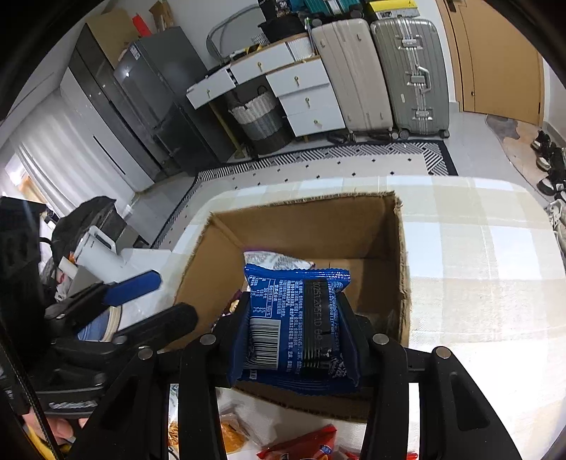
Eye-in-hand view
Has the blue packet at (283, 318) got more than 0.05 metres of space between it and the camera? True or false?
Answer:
true
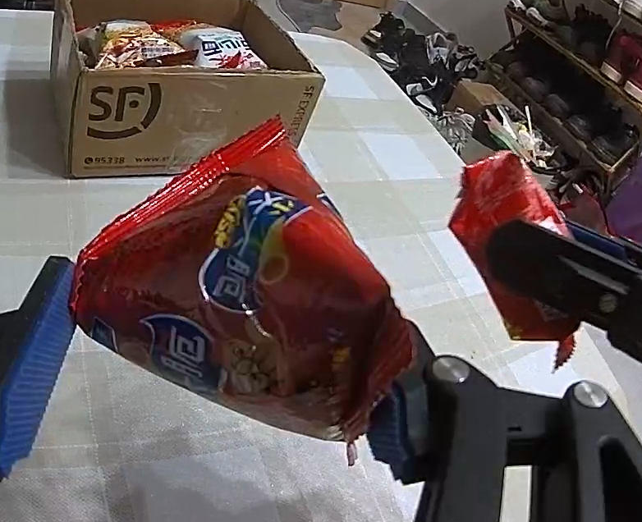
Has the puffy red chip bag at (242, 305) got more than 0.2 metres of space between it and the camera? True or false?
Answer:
false
